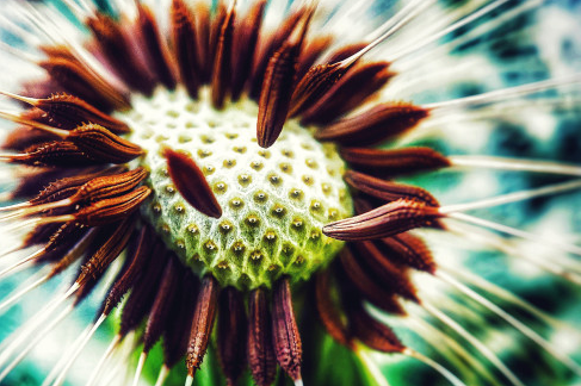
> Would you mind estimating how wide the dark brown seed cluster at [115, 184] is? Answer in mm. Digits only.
13
